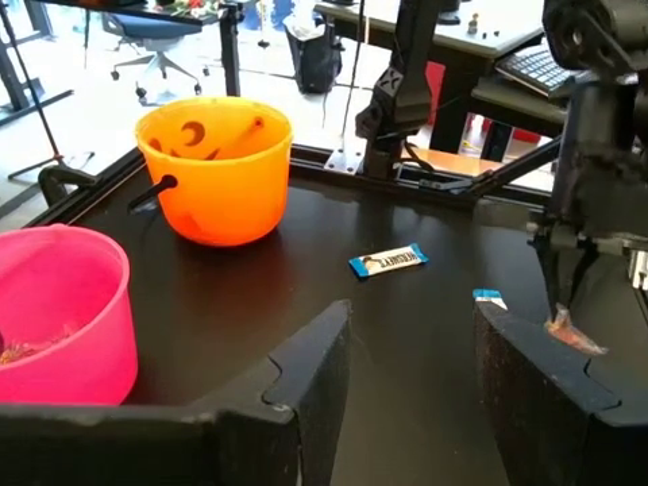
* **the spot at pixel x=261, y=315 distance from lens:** 47 centimetres
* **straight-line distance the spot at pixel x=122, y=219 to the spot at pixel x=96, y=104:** 275 centimetres
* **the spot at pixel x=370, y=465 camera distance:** 35 centimetres
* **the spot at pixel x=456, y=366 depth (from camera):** 42 centimetres
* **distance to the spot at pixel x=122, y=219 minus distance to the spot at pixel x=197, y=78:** -268 centimetres
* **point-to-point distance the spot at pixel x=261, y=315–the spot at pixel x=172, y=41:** 309 centimetres
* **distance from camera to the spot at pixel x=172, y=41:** 303 centimetres
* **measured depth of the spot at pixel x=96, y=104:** 291 centimetres
